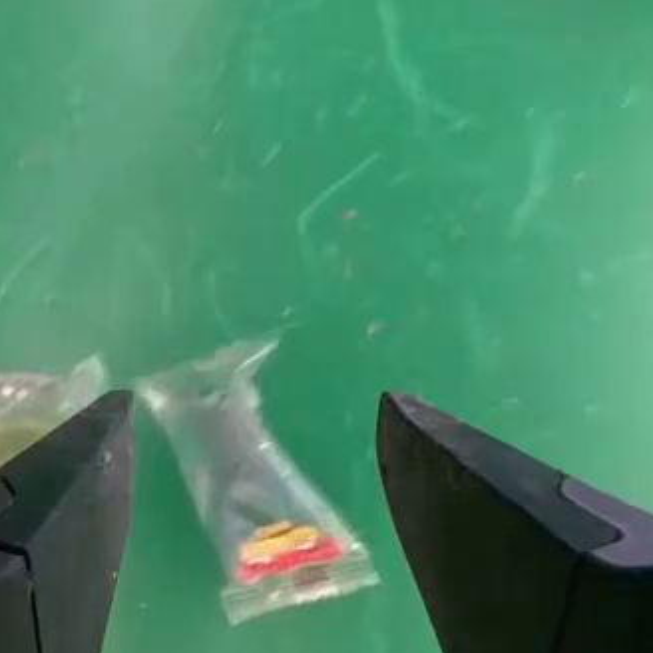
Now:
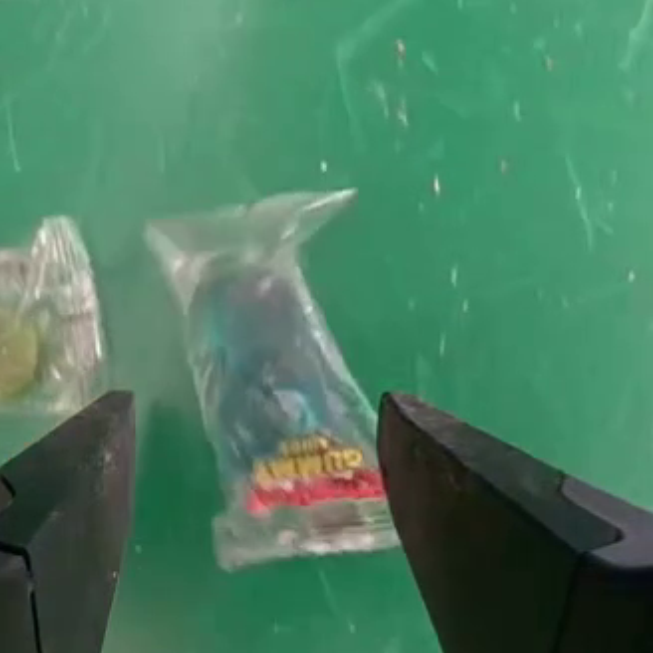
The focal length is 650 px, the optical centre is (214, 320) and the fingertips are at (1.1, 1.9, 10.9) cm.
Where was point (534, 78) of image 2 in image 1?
[446, 242]
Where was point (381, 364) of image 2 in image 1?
[325, 466]
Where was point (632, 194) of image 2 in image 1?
[514, 333]
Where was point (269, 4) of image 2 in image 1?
[249, 178]
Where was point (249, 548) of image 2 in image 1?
[247, 607]
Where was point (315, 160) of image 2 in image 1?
[282, 306]
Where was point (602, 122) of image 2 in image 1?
[495, 278]
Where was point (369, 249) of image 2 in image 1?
[317, 378]
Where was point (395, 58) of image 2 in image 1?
[342, 225]
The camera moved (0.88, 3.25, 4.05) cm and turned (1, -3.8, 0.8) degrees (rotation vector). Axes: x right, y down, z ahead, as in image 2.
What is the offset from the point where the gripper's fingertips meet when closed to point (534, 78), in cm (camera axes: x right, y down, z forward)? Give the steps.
Match in image 1: (446, 242)
Lens distortion: small
Without the rotation = (446, 242) rotated by (-1, 3.8, -0.8) degrees = (494, 248)
Disparity in y = 248 - 78 = 170 px
Pixels from centre = 248 - 320 = -72 px
Depth = (focal length · move down - pixels from centre · move ahead) / disparity = (650 · 3.25 - (-72) · 4.05) / 170 = (2112.5 - (-291.6)) / 170 = 2404.1 / 170 = 14.1 cm
Right of the camera = (x - centre x) · depth / focal length = (534 - 214) · 14.1 / 650 = 6.9 cm
Down from the camera = (y - centre y) · depth / focal length = (78 - 320) · 14.1 / 650 = -5.2 cm
From the fingertips = (right, down, depth) - fingertips = (6.9, -5.2, 14.1) - (1.1, 1.9, 10.9) = (5.8, -7.1, 3.2) cm
Between the fingers? no
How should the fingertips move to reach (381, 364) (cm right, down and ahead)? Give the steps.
Match in image 1: (325, 466)
Lens distortion: small
Without the rotation = (325, 466) rotated by (-1, 3.8, -0.8) degrees = (373, 478)
Disparity in y = 478 - 364 = 114 px
Pixels from centre = 478 - 320 = 158 px
Depth = (focal length · move down - pixels from centre · move ahead) / disparity = (650 · 3.25 - 158 · 4.05) / 114 = (2112.5 - 639.9) / 114 = 1472.6 / 114 = 12.9 cm
Right of the camera = (x - centre x) · depth / focal length = (381 - 214) · 12.9 / 650 = 3.3 cm
Down from the camera = (y - centre y) · depth / focal length = (364 - 320) · 12.9 / 650 = 0.9 cm
From the fingertips = (right, down, depth) - fingertips = (3.3, 0.9, 12.9) - (1.1, 1.9, 10.9) = (2.2, -1.0, 2.0) cm
Between the fingers? no
